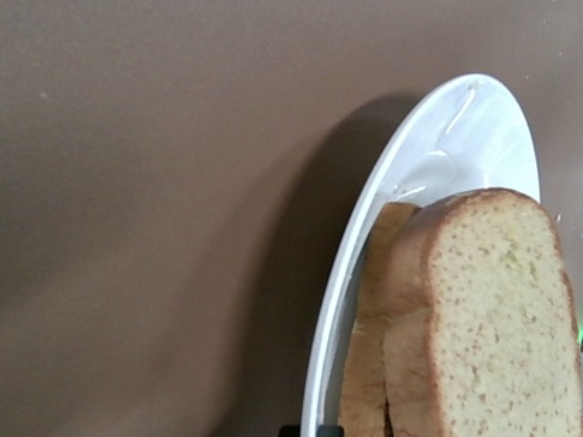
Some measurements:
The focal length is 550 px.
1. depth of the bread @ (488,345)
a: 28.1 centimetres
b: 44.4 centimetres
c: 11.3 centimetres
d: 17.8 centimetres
d: 17.8 centimetres
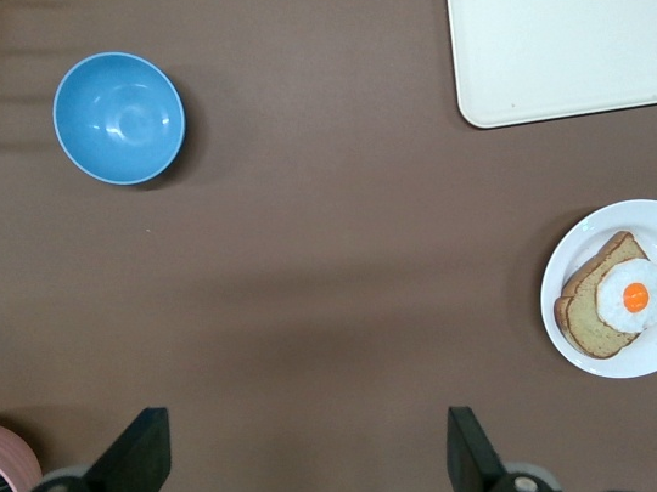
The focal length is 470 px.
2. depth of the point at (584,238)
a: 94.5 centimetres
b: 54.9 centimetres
b: 54.9 centimetres
